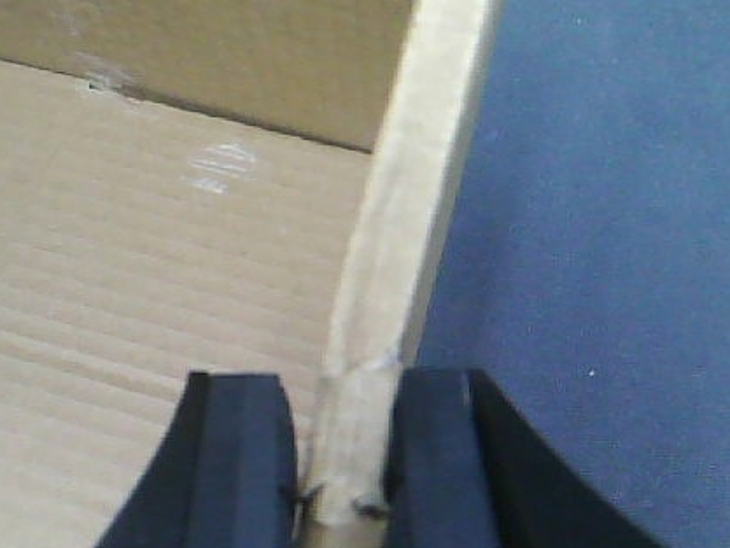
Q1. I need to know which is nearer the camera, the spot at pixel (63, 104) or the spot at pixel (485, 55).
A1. the spot at pixel (485, 55)

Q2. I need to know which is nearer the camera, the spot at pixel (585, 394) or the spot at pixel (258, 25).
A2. the spot at pixel (258, 25)

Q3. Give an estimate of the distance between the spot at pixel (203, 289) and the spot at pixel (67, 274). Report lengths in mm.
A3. 52 millimeters

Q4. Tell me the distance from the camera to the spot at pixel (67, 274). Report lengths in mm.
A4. 317 millimeters

